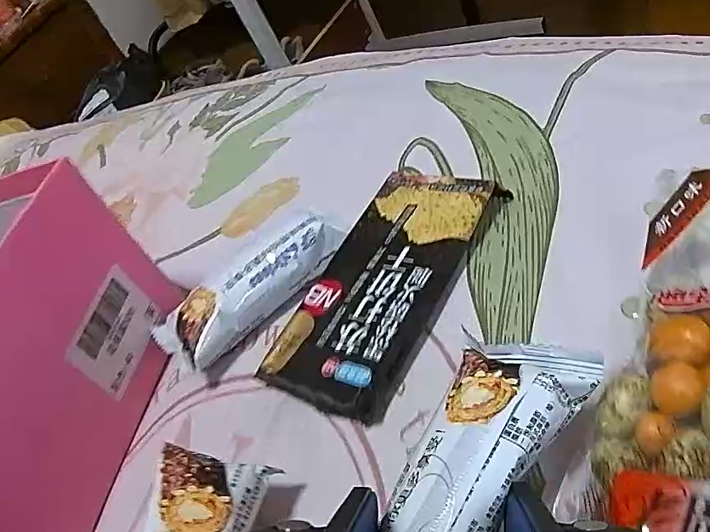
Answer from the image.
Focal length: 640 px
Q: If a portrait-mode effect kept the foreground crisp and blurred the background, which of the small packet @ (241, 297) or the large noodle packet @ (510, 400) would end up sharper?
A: the large noodle packet
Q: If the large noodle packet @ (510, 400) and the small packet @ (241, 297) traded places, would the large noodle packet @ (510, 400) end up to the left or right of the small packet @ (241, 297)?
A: left
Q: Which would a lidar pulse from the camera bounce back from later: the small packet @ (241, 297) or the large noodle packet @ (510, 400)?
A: the small packet
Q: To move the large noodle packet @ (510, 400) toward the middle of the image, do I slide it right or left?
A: left
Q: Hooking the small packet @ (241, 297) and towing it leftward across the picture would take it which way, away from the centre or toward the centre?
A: away from the centre
